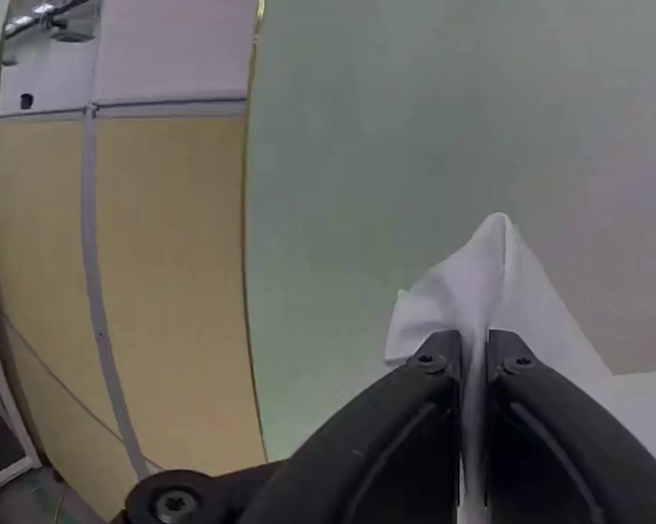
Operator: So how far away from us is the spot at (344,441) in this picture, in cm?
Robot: 7.4 cm
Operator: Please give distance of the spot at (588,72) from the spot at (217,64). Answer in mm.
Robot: 416 mm
